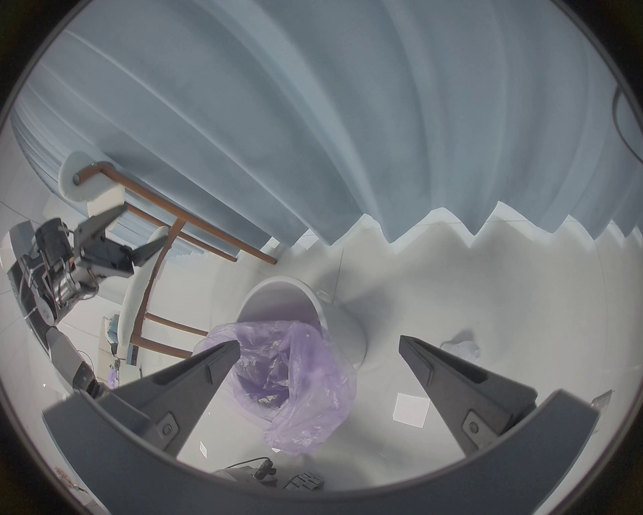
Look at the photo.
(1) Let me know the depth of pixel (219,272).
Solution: About 0.939 m.
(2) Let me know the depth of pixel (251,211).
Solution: About 0.474 m.
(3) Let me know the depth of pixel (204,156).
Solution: About 0.323 m.
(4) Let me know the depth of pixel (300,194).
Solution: About 0.373 m.
